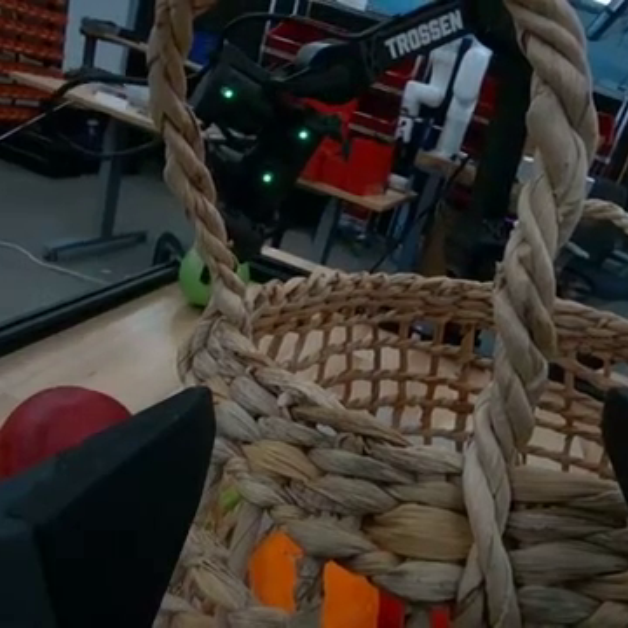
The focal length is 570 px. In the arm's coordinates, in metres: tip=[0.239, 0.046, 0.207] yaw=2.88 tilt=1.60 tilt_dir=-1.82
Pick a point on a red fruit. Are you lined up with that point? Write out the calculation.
Red fruit: at (67, 412)
Going straight down, the gripper lands at: (362, 562)
Offset right in the picture ~ -0.145 m
Offset up in the picture ~ 0.189 m
Picture right, in the arm's axes = (cos(yaw), sin(yaw)) = (cos(2.88), sin(2.88)) = (-0.966, 0.259)
Picture up, in the arm's axes = (-sin(yaw), cos(yaw)) = (-0.259, -0.966)
Move = offset right * picture right + offset up * picture up = -0.145 * (-0.966, 0.259) + 0.189 * (-0.259, -0.966) = (0.091, -0.220) m
Goal = tip + move = (0.239, 0.046) + (0.091, -0.220) = (0.330, -0.174) m
Distance to move = sqrt(0.091**2 + (-0.220)**2) = 0.238 m
Lined up (within 0.02 m)? 0.238 >= 0.02, so no
